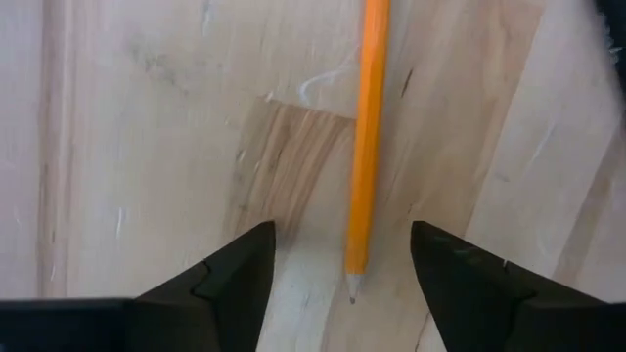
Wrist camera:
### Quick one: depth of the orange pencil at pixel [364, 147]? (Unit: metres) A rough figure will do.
Approx. 0.10 meters

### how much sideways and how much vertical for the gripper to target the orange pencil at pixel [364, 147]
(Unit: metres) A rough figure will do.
Right 0.01 meters / up 0.03 meters

